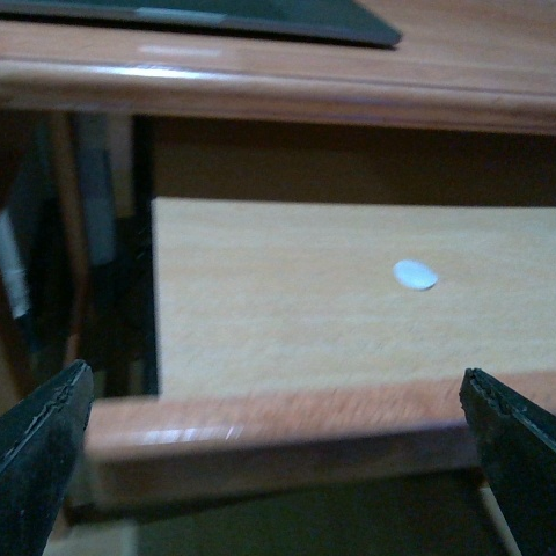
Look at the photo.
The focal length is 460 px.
Q1. To get my fingers lined up with the close wooden board at pixel column 280, row 298, which way and how far do I move sideways? Report lengths in cm. Reply in plain English.
A1. Measured sideways from the fingers, the position of the close wooden board at pixel column 280, row 298 is 1.4 centimetres right.

Q2. how far is the close wooden board at pixel column 280, row 298 in front of gripper along the direction its pointing
Report lengths in cm. Reply in plain English.
A2. The close wooden board at pixel column 280, row 298 lies ahead of the gripper tips, along the gripper axis, by 11.8 centimetres.

